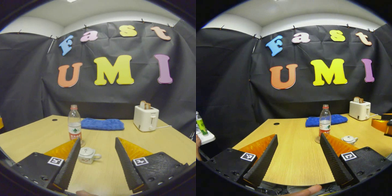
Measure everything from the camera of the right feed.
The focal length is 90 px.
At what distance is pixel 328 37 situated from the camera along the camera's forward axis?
0.72m

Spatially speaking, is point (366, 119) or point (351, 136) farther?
point (366, 119)

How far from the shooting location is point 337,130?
466 millimetres

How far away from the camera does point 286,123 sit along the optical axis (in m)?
0.69

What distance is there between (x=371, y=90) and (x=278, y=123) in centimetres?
102.5

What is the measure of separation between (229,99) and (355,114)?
1.14m

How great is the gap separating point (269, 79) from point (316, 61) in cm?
51.4

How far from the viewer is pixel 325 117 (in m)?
0.38

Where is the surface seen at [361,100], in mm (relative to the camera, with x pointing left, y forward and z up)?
(-569, 575, -21)

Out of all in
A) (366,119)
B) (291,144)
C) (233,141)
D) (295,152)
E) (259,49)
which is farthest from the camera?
(259,49)

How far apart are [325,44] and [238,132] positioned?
1.39 metres

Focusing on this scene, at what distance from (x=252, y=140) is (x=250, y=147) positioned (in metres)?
0.42

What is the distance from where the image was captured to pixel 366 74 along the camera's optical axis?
0.65 metres

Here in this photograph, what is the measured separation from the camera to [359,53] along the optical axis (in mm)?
650

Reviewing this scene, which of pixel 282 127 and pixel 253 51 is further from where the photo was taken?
pixel 253 51

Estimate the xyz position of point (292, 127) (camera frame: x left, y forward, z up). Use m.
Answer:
(0.015, 0.592, -0.242)

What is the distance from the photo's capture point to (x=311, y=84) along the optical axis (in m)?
0.78

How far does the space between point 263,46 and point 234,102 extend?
0.85 meters

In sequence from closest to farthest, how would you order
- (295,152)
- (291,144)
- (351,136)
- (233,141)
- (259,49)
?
(351,136) → (295,152) → (291,144) → (233,141) → (259,49)

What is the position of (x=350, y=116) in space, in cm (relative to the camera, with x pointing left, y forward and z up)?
(-52.4, 67.3, -19.4)

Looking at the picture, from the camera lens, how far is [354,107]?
2.030ft

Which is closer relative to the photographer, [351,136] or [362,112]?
[351,136]

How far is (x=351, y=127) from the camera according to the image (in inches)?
18.04
